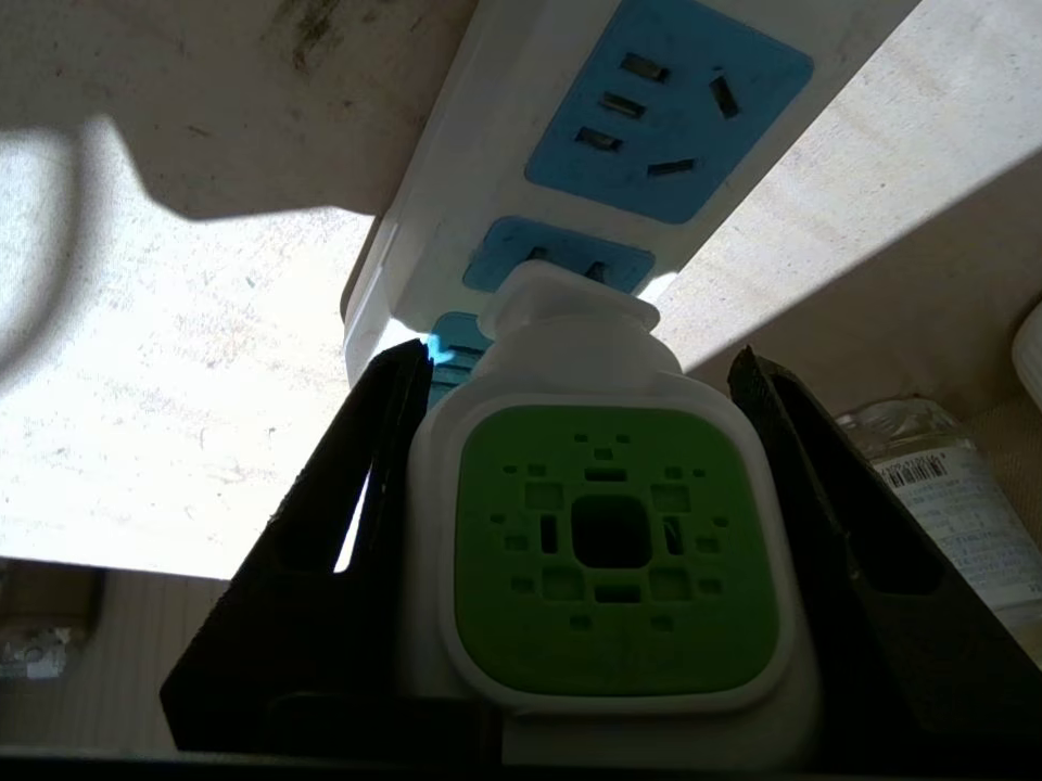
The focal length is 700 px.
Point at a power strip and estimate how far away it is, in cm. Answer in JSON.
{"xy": [621, 112], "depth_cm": 11.5}
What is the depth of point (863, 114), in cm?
14.9
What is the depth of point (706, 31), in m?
0.106
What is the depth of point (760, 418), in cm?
10.6
